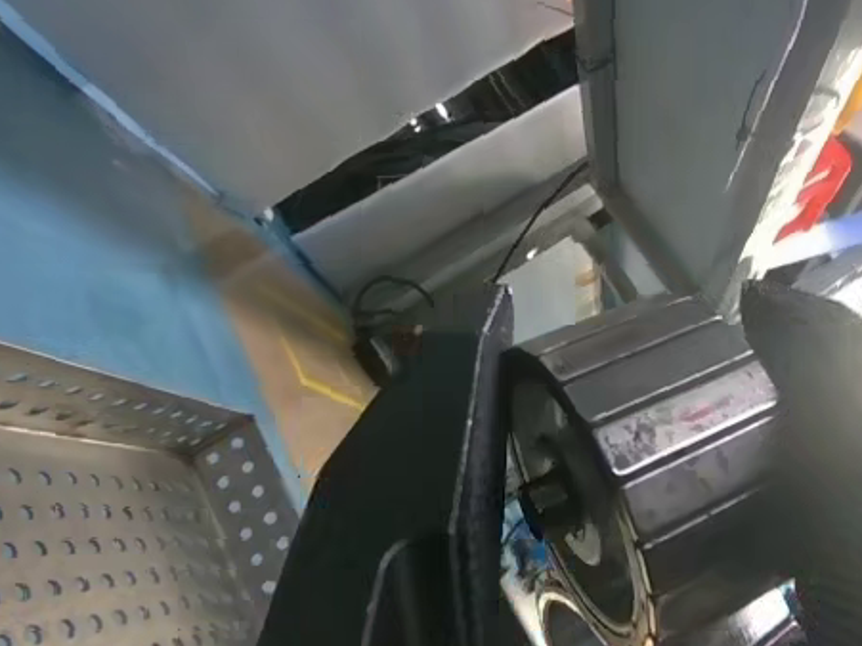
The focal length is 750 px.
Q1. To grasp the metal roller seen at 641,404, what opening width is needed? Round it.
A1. Approx. 3 cm

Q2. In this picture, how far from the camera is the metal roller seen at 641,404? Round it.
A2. Approx. 8 cm

